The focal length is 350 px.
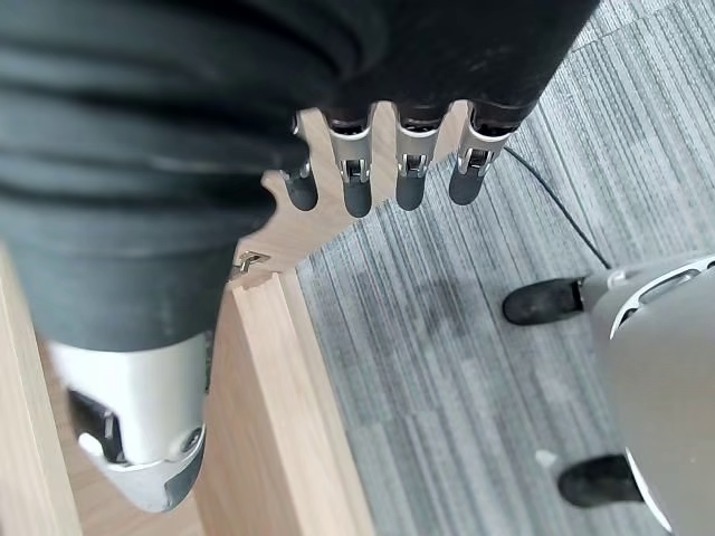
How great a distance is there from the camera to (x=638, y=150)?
518 mm

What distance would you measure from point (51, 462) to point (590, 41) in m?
0.858

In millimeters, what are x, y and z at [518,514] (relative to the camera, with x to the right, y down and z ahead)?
(293, 377, 570)

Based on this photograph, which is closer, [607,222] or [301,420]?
[607,222]

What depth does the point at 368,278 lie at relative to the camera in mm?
660

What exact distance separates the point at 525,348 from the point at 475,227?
21.6cm

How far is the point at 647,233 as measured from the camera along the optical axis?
51.3 centimetres

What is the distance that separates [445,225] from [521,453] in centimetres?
39.9

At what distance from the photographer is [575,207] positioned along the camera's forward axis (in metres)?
0.545

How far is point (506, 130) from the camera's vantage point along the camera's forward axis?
4.73 inches

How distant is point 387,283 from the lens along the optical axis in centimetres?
64.7

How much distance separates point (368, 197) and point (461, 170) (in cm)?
4.7

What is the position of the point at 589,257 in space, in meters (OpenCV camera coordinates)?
(0.384, -0.041, 0.538)

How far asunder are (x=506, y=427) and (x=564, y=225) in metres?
0.340

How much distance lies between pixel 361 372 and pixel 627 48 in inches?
26.63

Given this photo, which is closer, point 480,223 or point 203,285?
point 203,285

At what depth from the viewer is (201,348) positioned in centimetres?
7.2

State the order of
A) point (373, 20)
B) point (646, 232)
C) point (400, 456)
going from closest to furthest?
1. point (373, 20)
2. point (646, 232)
3. point (400, 456)

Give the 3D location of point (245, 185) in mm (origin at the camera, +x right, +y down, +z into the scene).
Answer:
(-17, -17, 61)

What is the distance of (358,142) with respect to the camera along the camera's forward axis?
0.452ft

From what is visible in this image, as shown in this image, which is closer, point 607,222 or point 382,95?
point 382,95

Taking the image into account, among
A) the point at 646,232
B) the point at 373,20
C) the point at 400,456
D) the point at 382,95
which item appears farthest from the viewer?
the point at 400,456

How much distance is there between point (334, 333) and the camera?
68.3 cm
